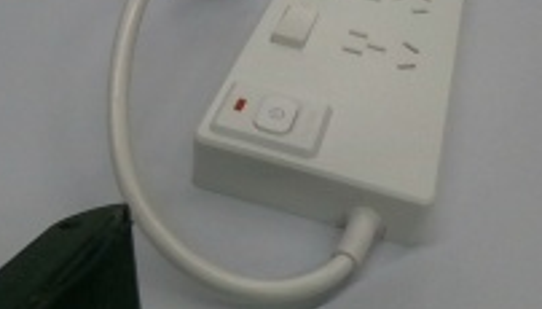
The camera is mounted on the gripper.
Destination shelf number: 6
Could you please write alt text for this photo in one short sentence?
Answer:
A white power strip with a thick cable lies on a pale surface.
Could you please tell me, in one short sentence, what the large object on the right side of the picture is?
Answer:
It is a power strip.
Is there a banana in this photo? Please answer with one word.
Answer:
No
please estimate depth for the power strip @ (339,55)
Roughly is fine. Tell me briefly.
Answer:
Close to 24 cm.
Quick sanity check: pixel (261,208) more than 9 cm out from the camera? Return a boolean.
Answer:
true
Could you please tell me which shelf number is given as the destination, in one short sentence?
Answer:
The destination is shelf number 6.
